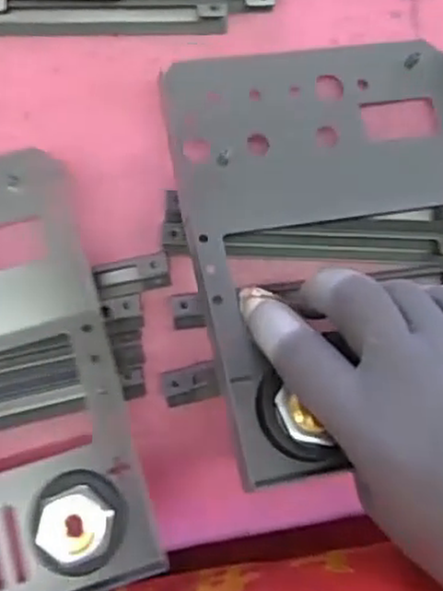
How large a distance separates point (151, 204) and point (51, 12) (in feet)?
0.358

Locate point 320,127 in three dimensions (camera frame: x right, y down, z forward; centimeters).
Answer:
(4.7, -8.0, 33.2)

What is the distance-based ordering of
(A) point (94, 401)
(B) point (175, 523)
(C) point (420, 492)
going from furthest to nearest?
(B) point (175, 523) > (A) point (94, 401) > (C) point (420, 492)

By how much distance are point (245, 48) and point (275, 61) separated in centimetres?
2.1

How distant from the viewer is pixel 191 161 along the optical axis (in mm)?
311

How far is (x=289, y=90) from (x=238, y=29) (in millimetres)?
45

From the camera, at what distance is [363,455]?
0.263m

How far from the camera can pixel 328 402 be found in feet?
0.873

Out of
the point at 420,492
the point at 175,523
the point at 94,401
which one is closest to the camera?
the point at 420,492

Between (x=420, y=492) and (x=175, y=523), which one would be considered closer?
(x=420, y=492)

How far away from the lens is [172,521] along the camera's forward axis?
358 mm

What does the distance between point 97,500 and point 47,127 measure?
174 millimetres

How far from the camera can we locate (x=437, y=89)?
0.347 m

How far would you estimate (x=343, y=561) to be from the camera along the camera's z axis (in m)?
0.304

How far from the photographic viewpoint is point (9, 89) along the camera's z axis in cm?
33.9

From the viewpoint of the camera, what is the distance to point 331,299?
0.903ft

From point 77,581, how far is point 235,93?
0.218 metres

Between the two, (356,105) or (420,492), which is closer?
(420,492)

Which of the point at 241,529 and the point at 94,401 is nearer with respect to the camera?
the point at 94,401

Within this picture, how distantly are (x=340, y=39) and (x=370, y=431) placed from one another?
0.196 metres

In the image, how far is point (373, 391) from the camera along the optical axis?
0.261 meters

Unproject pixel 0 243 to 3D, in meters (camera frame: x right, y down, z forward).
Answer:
(-0.103, -0.024, 0.321)

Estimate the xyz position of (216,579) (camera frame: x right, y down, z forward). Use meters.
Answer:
(-0.003, 0.113, 0.311)
